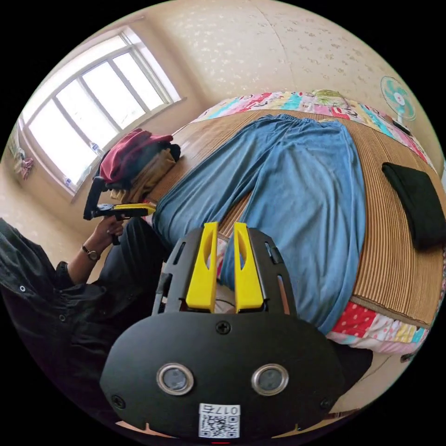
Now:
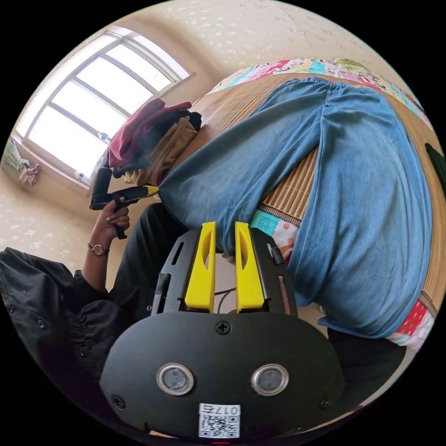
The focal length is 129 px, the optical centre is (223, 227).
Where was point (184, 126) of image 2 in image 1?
[164, 156]
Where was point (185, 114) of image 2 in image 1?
[166, 146]
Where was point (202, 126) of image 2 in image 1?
[180, 157]
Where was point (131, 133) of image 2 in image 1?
[121, 158]
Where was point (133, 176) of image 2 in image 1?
[118, 194]
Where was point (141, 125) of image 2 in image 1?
[130, 152]
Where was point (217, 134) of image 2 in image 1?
[190, 167]
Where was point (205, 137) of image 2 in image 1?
[181, 168]
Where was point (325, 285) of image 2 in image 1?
hidden
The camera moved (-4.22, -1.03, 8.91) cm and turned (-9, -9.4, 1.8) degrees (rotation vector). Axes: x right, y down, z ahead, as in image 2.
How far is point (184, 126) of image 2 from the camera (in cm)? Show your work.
Same point in image 1: (164, 156)
Lens distortion: too large to triangulate
Estimated depth ≈ 36.2 cm
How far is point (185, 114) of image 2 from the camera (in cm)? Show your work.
Same point in image 1: (166, 146)
Lens distortion: too large to triangulate
Estimated depth ≈ 35.1 cm
